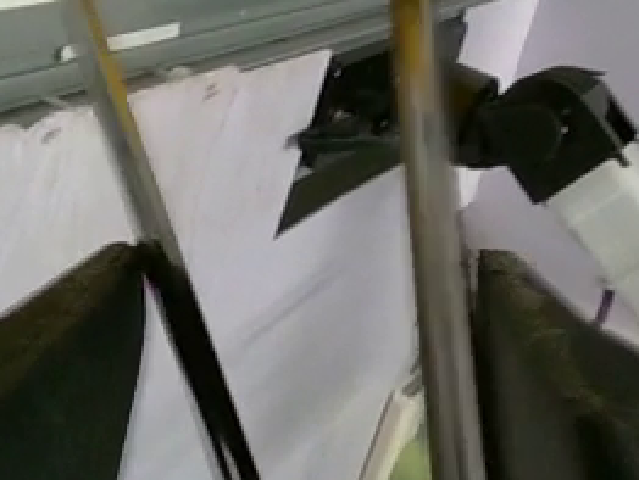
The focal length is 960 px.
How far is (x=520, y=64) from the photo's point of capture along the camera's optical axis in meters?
0.872

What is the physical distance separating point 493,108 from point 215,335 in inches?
8.43

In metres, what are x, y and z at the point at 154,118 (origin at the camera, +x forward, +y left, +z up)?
(0.407, 0.070, 0.052)

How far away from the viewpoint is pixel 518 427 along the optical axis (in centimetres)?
10.8

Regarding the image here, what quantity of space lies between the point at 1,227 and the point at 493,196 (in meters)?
0.649

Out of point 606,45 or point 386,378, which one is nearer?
point 606,45

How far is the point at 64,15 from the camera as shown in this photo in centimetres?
33.7

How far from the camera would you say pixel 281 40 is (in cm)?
48.7

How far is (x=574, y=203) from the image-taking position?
56.2cm

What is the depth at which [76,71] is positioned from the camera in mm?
367

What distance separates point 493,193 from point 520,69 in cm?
12.8

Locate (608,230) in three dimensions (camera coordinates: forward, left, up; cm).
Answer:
(55.9, -17.0, 0.6)

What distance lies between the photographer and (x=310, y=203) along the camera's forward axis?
0.614 metres

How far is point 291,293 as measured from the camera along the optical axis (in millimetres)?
660

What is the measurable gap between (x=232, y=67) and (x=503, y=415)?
0.346m

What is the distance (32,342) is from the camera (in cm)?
10.3

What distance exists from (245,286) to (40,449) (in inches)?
19.01

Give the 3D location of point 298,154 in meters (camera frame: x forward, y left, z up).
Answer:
(0.556, 0.012, 0.050)

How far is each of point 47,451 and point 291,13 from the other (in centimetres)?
41.5
